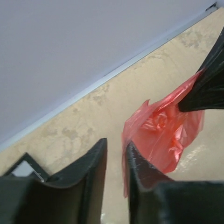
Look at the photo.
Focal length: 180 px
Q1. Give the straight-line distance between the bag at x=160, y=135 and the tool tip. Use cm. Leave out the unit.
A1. 5.0

